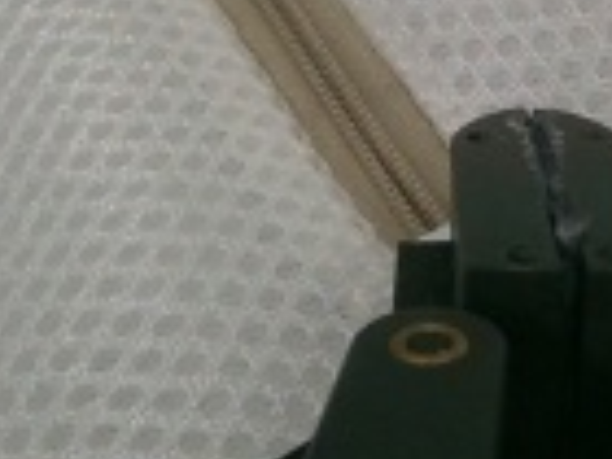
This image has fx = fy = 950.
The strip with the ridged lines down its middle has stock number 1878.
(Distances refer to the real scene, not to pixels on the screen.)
Straight-line distance, point column 605, row 360 to point column 220, row 45? Answer: 6.7 centimetres.
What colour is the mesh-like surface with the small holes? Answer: White or pale grey
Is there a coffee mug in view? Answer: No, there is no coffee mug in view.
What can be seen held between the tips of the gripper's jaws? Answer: Nothing that can be seen
camera-to-point column 190, row 41 minus camera-to-point column 277, row 378? Answer: 2.7 centimetres.
Tell me the distance between the camera and the zipper tape near column 273, row 15. Answer: 12.2 centimetres.
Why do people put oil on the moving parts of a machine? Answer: Oil reduces friction, so the parts move smoothly and wear out more slowly.
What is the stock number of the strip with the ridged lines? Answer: Its stock number is 1878.
